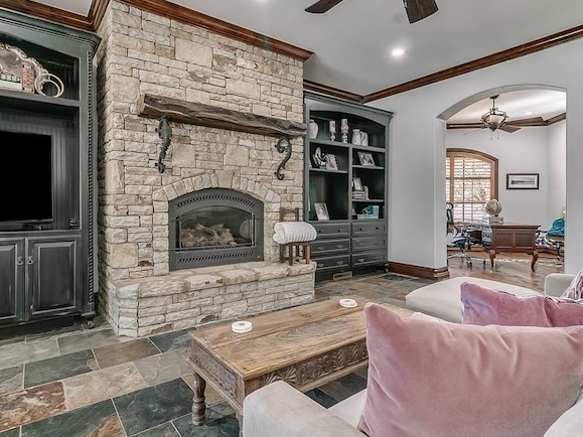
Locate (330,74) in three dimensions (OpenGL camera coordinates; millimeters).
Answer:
(555, 2033, -4820)

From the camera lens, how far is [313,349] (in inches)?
63.3

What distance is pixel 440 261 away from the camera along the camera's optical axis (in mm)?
5036

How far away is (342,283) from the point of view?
4.78 metres

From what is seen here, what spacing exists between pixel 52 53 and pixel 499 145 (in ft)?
28.8

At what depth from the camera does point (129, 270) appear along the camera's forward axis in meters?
3.09

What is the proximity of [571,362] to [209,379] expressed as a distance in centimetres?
140

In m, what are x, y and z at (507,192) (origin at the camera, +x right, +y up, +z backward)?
(5.21, 0.62, -8.17)

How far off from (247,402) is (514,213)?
8979mm

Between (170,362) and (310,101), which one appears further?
(310,101)

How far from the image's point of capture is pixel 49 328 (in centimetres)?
299

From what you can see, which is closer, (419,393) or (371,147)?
(419,393)

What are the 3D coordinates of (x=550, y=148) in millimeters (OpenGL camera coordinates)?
(5904, 1596, -7697)

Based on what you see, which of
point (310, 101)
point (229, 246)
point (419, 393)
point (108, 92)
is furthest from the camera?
point (310, 101)

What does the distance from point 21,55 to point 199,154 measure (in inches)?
63.9

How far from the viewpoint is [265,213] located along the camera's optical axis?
4.03m

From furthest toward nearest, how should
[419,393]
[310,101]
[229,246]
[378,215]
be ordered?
[378,215]
[310,101]
[229,246]
[419,393]

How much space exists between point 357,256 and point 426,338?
4517 mm

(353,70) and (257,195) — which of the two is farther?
(353,70)

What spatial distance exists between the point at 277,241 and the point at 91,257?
71.0 inches

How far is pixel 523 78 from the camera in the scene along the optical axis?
155 inches

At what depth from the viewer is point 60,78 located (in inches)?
136

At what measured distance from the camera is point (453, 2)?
306cm
